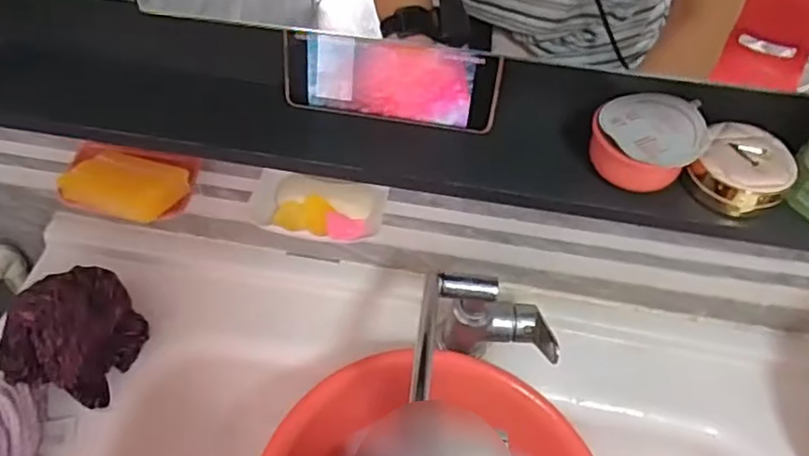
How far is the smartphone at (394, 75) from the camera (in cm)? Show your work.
Edges: (283, 66), (498, 94)
Actual size across the line of sight ≈ 17.1 cm
Apparent size = √((498 - 283)² + (94 - 66)²) = 217 px
Focal length ≈ 640 px
Depth = focal length × actual size / apparent size = 640 × 17.1 / 217 = 50.4 cm
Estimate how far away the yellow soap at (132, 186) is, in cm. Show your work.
Edges: (63, 172), (183, 200)
Actual size across the line of sight ≈ 12.3 cm
Apparent size = √((183 - 63)² + (200 - 172)²) = 123 px
Depth = focal length × actual size / apparent size = 640 × 12.3 / 123 = 64.0 cm
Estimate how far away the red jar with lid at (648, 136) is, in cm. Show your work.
Edges: (588, 142), (709, 142)
Actual size across the line of sight ≈ 9.1 cm
Apparent size = 709 - 588 = 121 px
Depth = focal length × actual size / apparent size = 640 × 9.1 / 121 = 48.1 cm
